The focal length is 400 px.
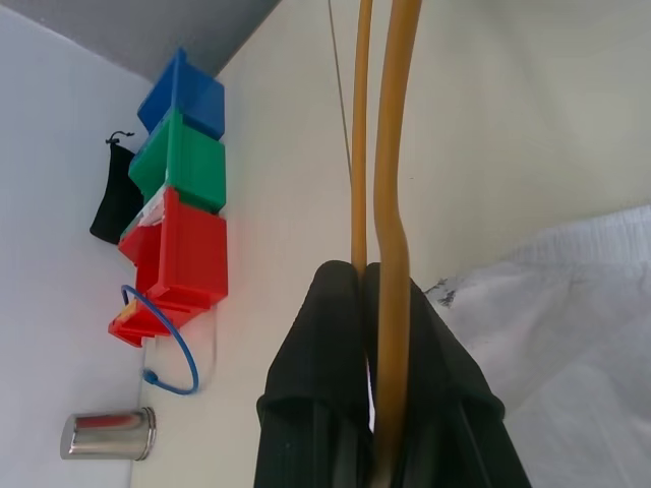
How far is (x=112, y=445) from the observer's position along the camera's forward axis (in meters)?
0.461

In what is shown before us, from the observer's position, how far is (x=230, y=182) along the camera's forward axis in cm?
51.4

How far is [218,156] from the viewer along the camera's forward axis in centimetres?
53.2

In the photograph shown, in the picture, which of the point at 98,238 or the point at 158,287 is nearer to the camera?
the point at 158,287

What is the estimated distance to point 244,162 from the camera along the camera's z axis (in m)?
0.500

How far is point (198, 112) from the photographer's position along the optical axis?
1.781 feet

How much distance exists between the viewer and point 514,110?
0.778 feet

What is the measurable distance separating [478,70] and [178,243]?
32.1cm

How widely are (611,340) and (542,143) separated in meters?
0.109

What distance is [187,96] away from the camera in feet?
1.762

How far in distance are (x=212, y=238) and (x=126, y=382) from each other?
24.9 cm

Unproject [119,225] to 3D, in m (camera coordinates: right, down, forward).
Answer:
(-0.297, -0.033, 0.582)

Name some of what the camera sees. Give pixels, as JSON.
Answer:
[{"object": "doubled wire", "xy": [393, 151]}]

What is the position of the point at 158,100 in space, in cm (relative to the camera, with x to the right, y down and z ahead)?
(-25.9, -23.2, 62.6)

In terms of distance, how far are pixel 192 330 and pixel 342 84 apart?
0.328 m

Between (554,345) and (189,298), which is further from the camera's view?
(189,298)

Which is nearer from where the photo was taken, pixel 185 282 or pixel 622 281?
pixel 622 281

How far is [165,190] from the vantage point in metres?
0.443
